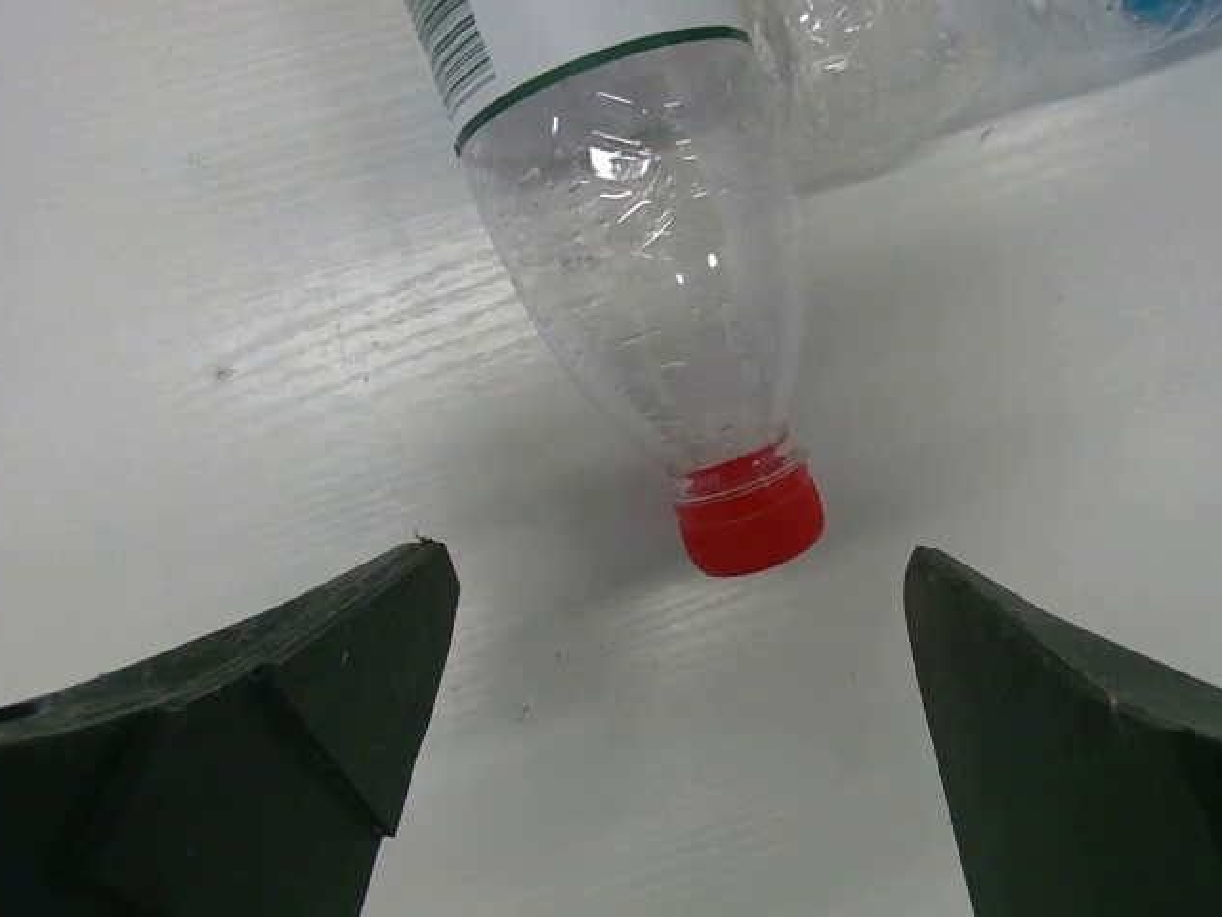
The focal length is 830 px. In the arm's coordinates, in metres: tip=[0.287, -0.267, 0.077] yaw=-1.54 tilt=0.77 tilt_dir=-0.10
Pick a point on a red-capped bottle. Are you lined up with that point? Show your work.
Red-capped bottle: pixel (646, 249)
Spot straight below the gripper: (655, 498)
Gap right in the image ≈ -0.004 m
Gap up in the image ≈ 0.057 m
Image right, in the arm's axes = (cos(yaw), sin(yaw)) = (cos(-1.54), sin(-1.54)) = (0.031, -1.000)
Image up, in the arm's axes = (-sin(yaw), cos(yaw)) = (1.000, 0.031)
Move = gap right × image right + gap up × image up = -0.004 × (0.031, -1.000) + 0.057 × (1.000, 0.031) = (0.057, 0.006) m
New position = tip + move = (0.287, -0.267) + (0.057, 0.006) = (0.344, -0.261) m
Distance to move = √(0.057² + 0.006²) = 0.057 m
Lined up (within 0.02 m)? 0.057 ≥ 0.02, so no
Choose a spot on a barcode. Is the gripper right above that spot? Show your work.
Barcode: pixel (449, 42)
Spot straight below the gripper: (655, 498)
Gap right in the image ≈ -0.040 m
Gap up in the image ≈ 0.093 m
Image right, in the arm's axes = (cos(yaw), sin(yaw)) = (cos(-1.54), sin(-1.54)) = (0.031, -1.000)
Image up, in the arm's axes = (-sin(yaw), cos(yaw)) = (1.000, 0.031)
Move = gap right × image right + gap up × image up = -0.040 × (0.031, -1.000) + 0.093 × (1.000, 0.031) = (0.092, 0.043) m
New position = tip + move = (0.287, -0.267) + (0.092, 0.043) = (0.379, -0.224) m
Distance to move = √(0.092² + 0.043²) = 0.102 m
Lined up (within 0.02 m)? 0.102 ≥ 0.02, so no
